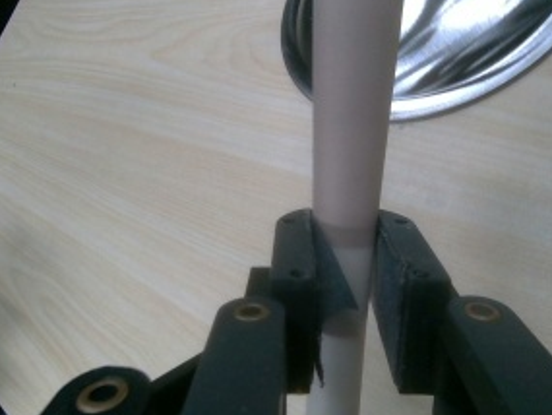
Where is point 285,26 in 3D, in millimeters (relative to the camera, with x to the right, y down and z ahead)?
(5, -95, 223)

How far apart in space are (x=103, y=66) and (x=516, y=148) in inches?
11.49

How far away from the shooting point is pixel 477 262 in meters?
0.144

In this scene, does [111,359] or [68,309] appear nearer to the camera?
[111,359]

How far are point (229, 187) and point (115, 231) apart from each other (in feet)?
0.279

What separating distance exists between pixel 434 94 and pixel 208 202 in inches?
4.82

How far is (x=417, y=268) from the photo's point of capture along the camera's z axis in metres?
0.074

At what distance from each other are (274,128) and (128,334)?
13.1 centimetres

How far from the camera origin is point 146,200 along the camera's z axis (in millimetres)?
250

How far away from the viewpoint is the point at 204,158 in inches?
9.27

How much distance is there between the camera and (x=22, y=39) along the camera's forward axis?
43.2cm

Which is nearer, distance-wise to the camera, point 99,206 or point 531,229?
point 531,229

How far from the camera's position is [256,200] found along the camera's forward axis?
0.207 metres

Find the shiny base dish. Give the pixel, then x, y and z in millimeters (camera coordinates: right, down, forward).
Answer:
(461, 41), at (76, -68, 168)

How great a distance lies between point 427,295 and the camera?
7.2cm

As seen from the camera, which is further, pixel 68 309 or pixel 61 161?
pixel 61 161

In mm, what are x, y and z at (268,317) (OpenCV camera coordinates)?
(-1, 18, 69)

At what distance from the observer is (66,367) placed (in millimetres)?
242
